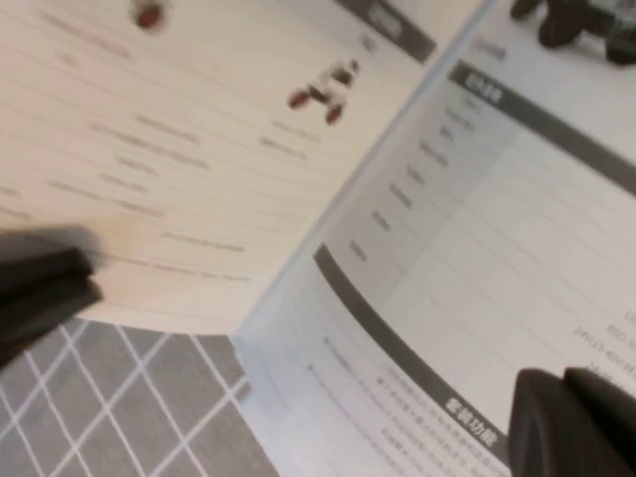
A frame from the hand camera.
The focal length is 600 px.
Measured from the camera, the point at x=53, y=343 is 36.7cm away.
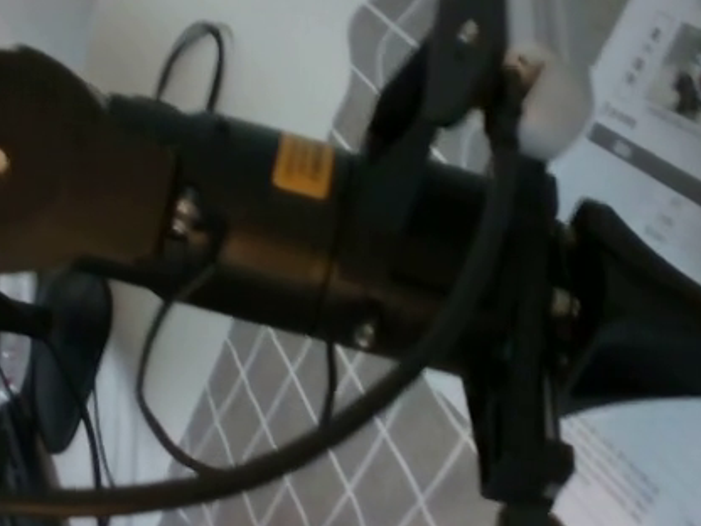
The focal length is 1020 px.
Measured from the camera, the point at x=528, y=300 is 28.2cm away.
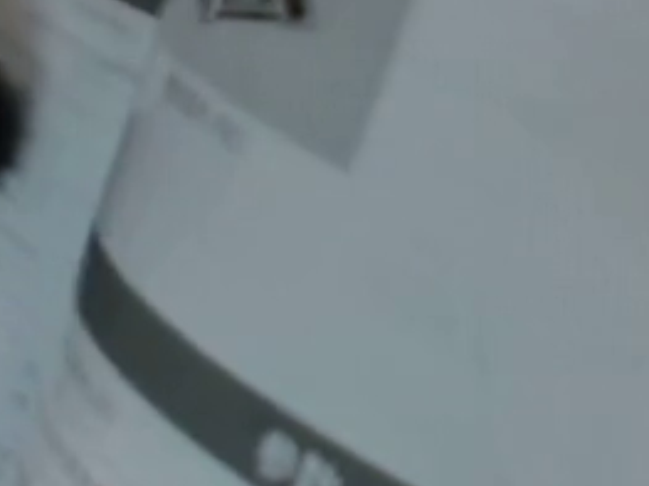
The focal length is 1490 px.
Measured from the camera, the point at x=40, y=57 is 27.6cm away.
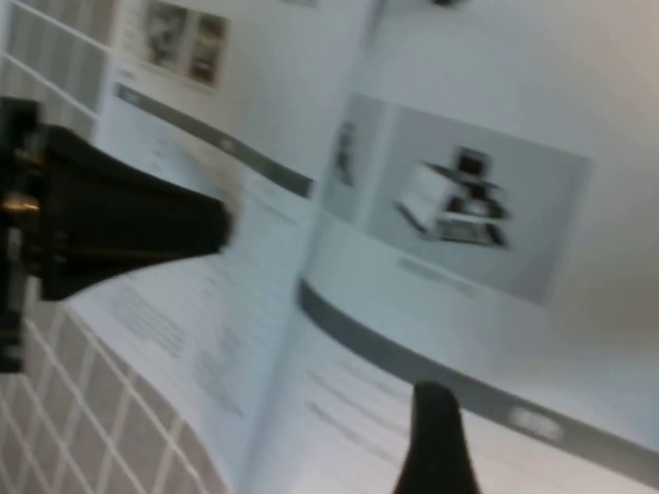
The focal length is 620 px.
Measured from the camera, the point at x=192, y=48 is 29.8cm away.
